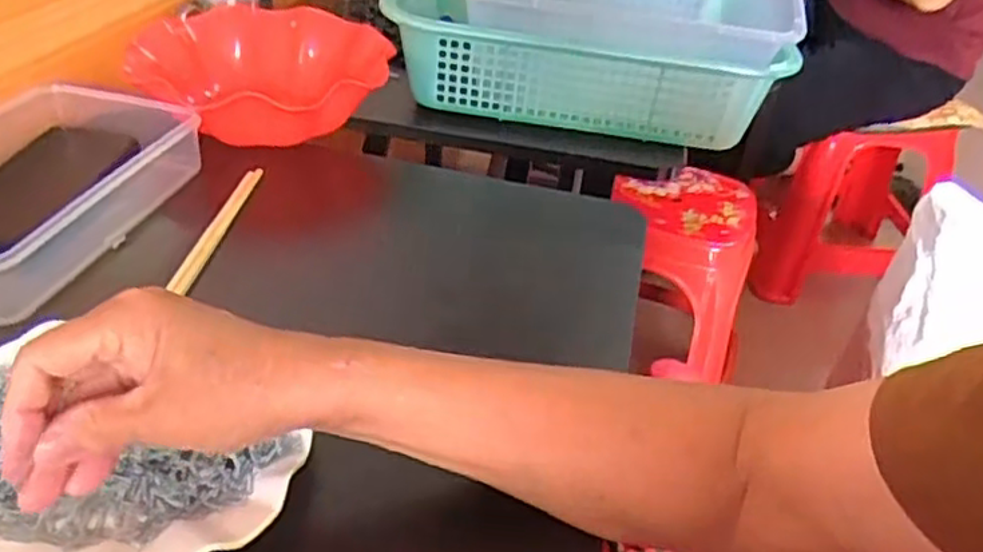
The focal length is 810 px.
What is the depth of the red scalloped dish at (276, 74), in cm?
75.5
